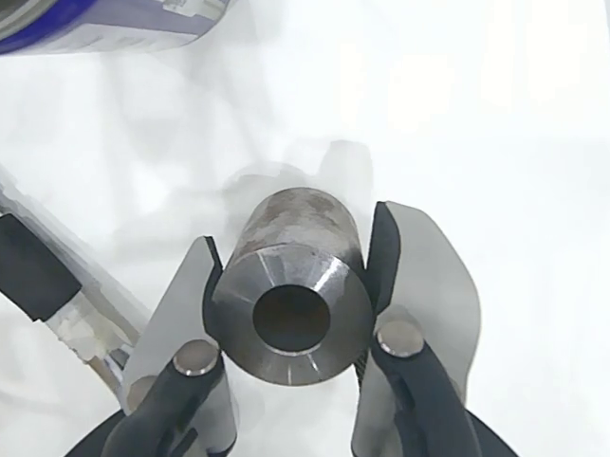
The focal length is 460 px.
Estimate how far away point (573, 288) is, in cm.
16.6
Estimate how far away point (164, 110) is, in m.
0.138
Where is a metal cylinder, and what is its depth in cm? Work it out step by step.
Location: (289, 301)
Opposite edges: (213, 302), (362, 275)
Apparent span = √((362 - 213)² + (302 - 275)²) = 151 px
Real span ≈ 3.2 cm
Distance = focal length · real span / apparent span = 460 · 3.2 / 151 = 9.7 cm
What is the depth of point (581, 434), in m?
0.194
